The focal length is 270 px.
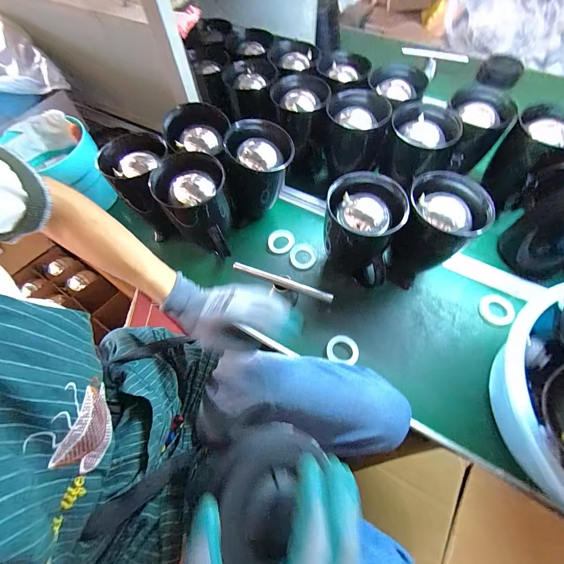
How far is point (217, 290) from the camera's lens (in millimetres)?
411

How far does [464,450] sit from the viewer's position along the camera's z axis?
17.41 inches

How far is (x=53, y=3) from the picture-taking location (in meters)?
0.666

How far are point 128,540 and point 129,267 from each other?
34.0 cm

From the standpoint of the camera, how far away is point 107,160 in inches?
21.43

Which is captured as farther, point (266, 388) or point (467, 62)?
point (467, 62)

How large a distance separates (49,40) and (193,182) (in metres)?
0.728

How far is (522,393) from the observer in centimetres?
39.6

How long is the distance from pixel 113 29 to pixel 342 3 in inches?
44.06

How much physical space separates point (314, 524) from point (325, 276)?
17.54 inches

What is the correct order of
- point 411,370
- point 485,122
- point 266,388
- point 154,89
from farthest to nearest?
point 154,89, point 485,122, point 411,370, point 266,388

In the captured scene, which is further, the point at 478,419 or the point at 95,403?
the point at 478,419

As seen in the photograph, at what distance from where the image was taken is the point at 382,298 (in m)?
0.560

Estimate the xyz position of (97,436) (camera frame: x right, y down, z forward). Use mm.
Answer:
(-178, 149, 265)

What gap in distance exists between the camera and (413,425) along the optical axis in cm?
46.8

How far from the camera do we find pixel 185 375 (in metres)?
0.425

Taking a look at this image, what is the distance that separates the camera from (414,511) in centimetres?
42.0

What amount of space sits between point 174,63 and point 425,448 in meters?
0.857

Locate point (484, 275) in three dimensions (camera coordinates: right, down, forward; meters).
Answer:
(0.434, -0.013, 0.589)

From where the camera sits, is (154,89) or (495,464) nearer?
(495,464)

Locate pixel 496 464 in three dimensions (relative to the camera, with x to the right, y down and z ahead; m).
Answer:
(0.340, 0.289, 0.435)

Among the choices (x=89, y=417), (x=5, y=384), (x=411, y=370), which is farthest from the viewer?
(x=411, y=370)

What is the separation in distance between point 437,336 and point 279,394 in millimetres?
342
